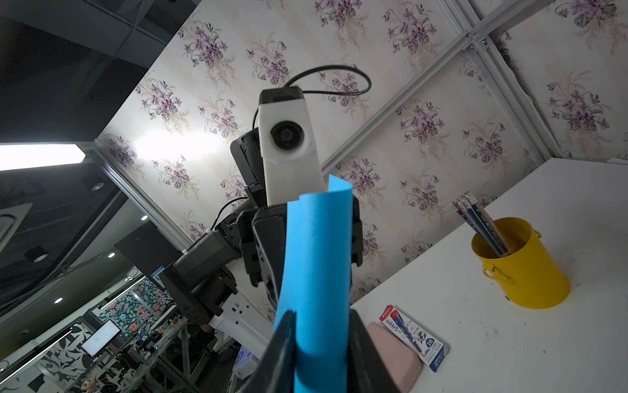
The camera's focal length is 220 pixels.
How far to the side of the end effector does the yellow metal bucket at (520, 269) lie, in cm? Approximately 32.2 centimetres to the right.
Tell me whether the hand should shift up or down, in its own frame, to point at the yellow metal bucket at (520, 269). The gripper should go down.
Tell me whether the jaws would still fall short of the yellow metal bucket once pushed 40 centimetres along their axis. No
